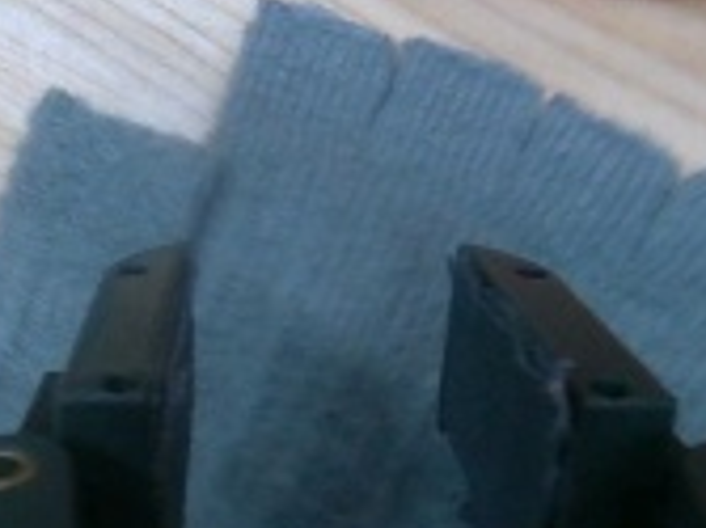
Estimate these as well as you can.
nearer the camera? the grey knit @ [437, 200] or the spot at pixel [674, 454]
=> the spot at pixel [674, 454]
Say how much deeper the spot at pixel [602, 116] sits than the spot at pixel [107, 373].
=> 0.085 meters
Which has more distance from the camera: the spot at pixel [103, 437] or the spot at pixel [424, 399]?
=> the spot at pixel [424, 399]
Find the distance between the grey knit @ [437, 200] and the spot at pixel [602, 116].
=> 0.036 meters
